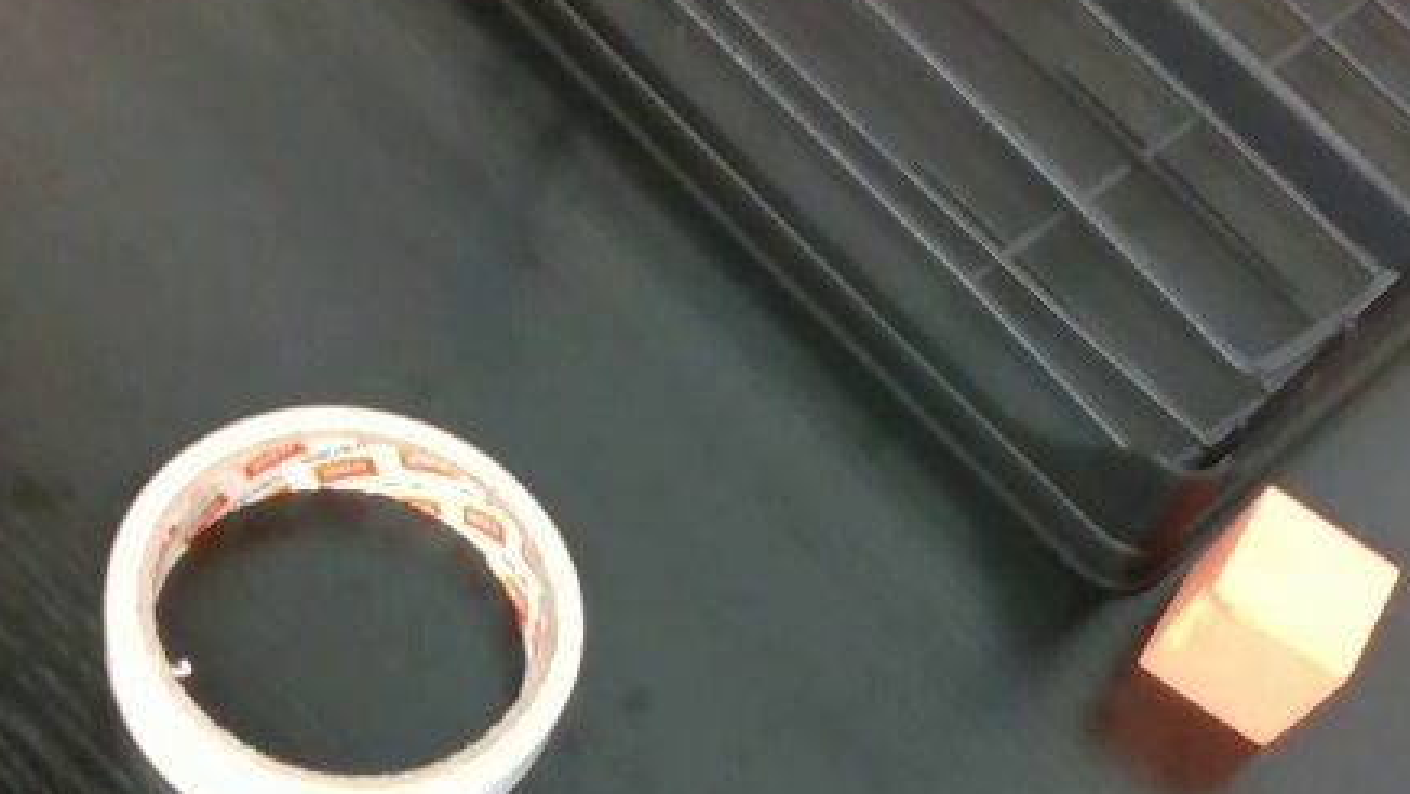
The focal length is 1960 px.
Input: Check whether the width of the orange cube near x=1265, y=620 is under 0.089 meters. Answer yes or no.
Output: yes
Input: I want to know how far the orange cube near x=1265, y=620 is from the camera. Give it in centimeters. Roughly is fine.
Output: Looks like 44 centimeters.
